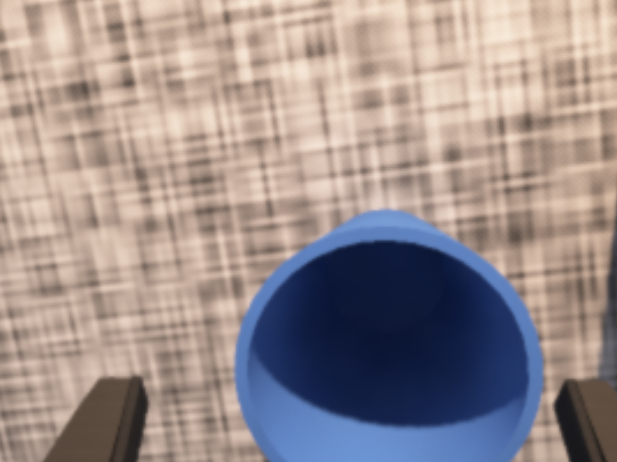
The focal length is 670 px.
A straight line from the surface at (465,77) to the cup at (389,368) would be 10 centimetres long.
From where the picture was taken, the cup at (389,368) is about 21 centimetres away.
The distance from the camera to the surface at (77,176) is 25 centimetres.
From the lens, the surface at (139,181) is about 24 centimetres away.
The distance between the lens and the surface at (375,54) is 23 centimetres.
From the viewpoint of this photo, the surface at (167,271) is 25 centimetres away.
